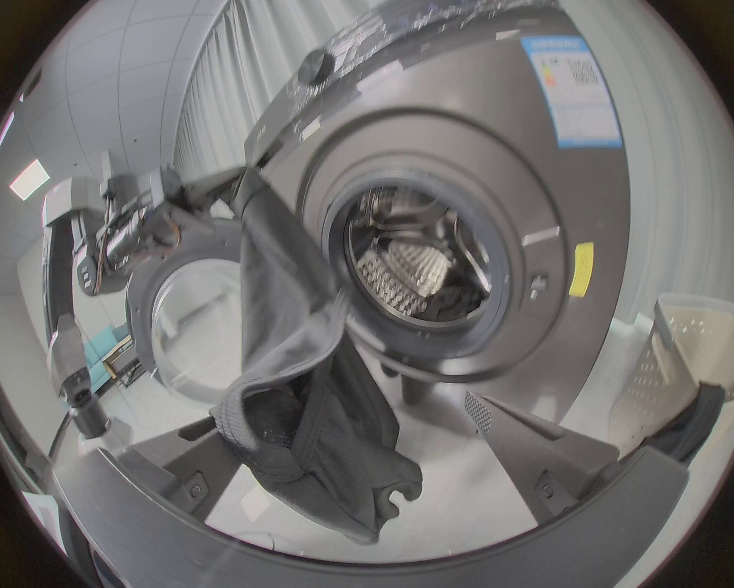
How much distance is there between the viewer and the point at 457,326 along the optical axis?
35.5cm

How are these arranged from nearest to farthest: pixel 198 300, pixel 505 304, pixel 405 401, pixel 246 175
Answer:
pixel 246 175
pixel 505 304
pixel 198 300
pixel 405 401

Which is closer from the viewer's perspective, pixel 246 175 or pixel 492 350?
pixel 246 175

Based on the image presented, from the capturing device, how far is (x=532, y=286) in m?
0.19

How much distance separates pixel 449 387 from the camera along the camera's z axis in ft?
1.16

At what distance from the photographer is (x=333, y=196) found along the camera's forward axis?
0.973 ft

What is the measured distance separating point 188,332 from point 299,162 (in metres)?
0.39

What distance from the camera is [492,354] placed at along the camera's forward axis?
26.3 centimetres

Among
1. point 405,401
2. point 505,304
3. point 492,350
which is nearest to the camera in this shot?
point 505,304

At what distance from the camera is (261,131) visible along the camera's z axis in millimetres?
290

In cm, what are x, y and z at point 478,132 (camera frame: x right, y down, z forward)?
(10.5, -15.3, 14.2)

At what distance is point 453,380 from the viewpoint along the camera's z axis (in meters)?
0.34

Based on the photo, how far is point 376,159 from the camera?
0.741ft

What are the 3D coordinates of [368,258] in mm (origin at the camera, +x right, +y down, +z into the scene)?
(2, -118, 659)

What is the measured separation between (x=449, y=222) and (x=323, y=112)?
382 millimetres

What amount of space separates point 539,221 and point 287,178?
390 mm

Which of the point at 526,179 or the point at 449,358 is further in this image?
the point at 449,358

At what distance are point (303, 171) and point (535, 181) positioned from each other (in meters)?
0.33

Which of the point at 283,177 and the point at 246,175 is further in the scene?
the point at 283,177

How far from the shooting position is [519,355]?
233 millimetres

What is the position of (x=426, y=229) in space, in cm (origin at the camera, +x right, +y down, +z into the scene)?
(16.3, -17.7, 52.9)

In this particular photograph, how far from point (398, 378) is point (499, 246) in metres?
0.38

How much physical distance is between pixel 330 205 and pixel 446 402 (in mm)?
454
